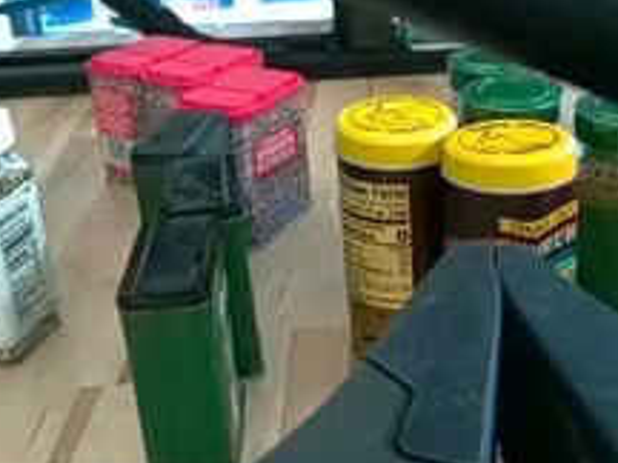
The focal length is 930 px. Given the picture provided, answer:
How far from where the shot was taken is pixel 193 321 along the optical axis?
21.8cm

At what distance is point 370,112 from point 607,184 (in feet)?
0.320

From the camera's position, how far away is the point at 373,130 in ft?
1.165

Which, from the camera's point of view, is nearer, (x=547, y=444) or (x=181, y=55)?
(x=547, y=444)

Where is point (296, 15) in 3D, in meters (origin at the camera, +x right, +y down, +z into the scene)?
(-0.011, -0.205, 0.869)

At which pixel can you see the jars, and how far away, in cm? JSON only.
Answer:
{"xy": [396, 190], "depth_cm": 35.1}

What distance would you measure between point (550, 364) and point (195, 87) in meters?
0.468

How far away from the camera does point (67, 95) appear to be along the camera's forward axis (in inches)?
30.37

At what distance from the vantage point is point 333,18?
2.589 feet

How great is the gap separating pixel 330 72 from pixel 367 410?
0.698 metres

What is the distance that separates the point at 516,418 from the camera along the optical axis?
8.9cm

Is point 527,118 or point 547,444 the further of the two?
point 527,118

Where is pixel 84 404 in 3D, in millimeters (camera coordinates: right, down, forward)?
(-91, 70, 402)

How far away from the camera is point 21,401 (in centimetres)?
40.8

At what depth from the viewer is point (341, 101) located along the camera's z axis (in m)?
0.698

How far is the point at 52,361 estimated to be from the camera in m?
0.431
